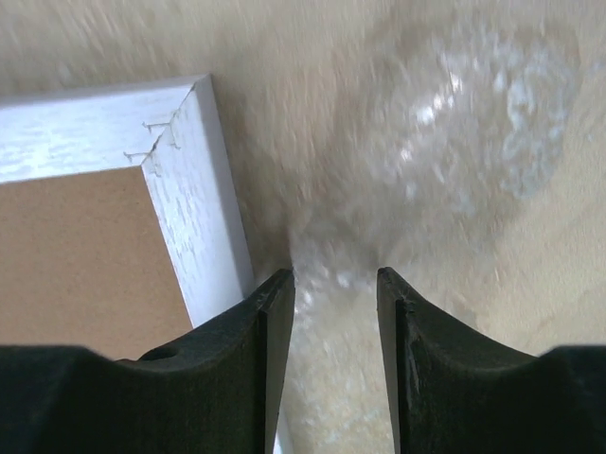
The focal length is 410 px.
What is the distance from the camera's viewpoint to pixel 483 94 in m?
0.126

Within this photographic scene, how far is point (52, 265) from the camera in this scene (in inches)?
5.66

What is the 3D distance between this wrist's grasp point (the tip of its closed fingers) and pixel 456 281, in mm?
51

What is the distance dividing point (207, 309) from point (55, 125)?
0.072 m

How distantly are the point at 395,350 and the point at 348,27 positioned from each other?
3.52 inches

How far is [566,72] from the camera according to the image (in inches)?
4.89

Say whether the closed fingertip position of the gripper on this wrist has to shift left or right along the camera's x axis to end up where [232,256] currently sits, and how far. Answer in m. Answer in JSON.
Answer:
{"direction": "left", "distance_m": 0.033}

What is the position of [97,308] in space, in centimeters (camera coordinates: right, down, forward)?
(-7.4, 2.9, 15.3)

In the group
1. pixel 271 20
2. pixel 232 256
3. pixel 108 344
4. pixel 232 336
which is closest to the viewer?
pixel 232 336

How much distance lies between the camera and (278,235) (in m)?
0.144

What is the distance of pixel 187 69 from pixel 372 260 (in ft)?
0.286

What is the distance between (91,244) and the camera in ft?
0.462

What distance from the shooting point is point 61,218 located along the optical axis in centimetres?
13.6

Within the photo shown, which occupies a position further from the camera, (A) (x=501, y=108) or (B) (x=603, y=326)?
(B) (x=603, y=326)

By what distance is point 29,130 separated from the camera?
0.117m

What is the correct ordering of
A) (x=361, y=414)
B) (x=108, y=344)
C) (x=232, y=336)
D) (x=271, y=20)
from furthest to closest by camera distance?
(x=361, y=414) > (x=108, y=344) > (x=271, y=20) > (x=232, y=336)

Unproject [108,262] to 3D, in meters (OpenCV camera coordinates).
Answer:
(-0.066, 0.012, 0.144)

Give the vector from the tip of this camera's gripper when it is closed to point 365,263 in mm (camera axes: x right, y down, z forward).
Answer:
(12, -4, 2)

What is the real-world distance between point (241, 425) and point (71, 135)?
0.091 m

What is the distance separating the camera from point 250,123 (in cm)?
12.6

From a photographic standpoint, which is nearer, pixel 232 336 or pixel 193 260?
pixel 232 336

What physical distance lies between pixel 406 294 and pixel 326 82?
6.6 centimetres

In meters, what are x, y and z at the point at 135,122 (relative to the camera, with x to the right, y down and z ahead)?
(-0.045, -0.028, 0.116)

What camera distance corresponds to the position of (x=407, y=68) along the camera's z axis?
0.122m

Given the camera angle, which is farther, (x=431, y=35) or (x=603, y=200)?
(x=603, y=200)

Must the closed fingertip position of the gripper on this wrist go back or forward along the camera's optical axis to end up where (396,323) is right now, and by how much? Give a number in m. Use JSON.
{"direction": "back", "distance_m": 0.050}

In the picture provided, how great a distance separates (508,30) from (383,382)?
14.3 centimetres
